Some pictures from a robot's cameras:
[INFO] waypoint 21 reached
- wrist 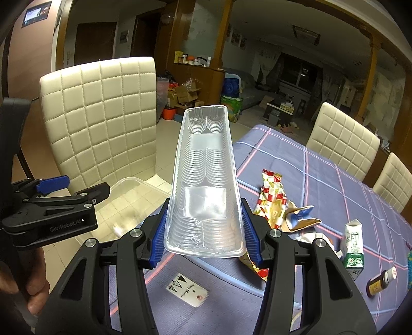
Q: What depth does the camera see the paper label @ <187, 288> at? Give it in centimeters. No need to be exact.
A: about 14 centimeters
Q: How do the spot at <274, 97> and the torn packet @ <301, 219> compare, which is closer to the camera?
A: the torn packet @ <301, 219>
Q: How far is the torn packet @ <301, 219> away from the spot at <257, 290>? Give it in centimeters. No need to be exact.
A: about 14 centimeters
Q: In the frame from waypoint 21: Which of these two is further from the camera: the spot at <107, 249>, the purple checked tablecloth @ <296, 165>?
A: the purple checked tablecloth @ <296, 165>
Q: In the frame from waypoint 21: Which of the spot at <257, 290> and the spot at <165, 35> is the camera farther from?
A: the spot at <165, 35>
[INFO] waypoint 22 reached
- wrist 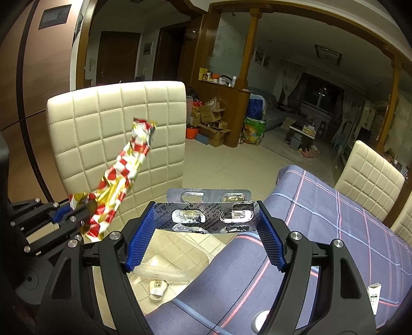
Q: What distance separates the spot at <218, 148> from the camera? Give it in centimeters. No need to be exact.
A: about 229 centimeters
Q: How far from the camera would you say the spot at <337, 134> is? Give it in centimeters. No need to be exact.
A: about 394 centimeters
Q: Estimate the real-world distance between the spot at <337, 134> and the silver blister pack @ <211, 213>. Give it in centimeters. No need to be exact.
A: about 600 centimeters
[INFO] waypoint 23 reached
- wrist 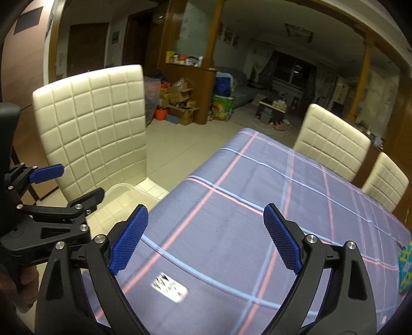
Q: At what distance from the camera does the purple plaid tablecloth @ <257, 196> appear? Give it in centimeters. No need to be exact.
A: about 33 centimeters
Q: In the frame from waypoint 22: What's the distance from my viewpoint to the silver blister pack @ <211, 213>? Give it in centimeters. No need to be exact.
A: about 10 centimeters
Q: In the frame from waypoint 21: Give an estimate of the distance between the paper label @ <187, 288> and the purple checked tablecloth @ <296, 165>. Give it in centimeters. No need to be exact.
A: about 40 centimeters
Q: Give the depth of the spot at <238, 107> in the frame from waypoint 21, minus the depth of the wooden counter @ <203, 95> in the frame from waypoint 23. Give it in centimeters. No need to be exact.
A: 43 centimeters
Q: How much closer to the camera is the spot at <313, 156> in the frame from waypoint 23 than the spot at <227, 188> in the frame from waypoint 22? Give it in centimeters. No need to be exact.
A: 95 centimeters
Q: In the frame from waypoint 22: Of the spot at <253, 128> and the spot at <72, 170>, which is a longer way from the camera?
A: the spot at <253, 128>
